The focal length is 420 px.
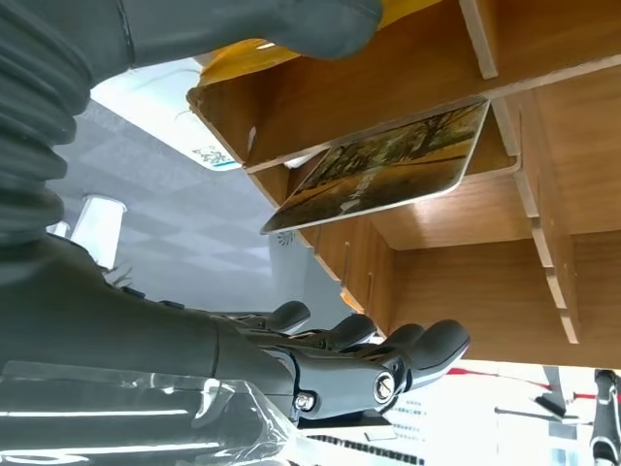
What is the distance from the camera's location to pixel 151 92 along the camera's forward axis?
225mm

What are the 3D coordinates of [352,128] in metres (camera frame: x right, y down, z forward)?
(0.014, -0.035, 0.138)

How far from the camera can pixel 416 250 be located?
0.25 meters

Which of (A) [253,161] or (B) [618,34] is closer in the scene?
(B) [618,34]

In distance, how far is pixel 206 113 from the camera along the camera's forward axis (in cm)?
15.9

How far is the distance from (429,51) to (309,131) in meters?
0.05

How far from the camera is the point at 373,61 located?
14.4 cm

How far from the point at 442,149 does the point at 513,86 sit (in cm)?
2.8

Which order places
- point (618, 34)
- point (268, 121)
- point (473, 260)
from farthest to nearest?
point (473, 260), point (268, 121), point (618, 34)

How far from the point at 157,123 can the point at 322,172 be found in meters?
0.16

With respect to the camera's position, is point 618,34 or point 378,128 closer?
point 618,34

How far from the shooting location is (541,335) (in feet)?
0.62

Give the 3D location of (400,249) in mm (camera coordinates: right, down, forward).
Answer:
(55, 10, 254)

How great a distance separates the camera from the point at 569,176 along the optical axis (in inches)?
6.73

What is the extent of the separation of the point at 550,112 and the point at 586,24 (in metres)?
0.06

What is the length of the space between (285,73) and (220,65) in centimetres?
3.6

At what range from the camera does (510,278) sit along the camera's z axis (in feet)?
0.68

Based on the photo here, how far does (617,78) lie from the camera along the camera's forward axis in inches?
5.34

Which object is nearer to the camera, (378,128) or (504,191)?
(378,128)

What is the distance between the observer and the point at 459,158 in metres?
0.09

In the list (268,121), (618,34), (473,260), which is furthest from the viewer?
(473,260)

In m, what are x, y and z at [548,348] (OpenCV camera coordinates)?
(0.110, 0.053, 0.184)
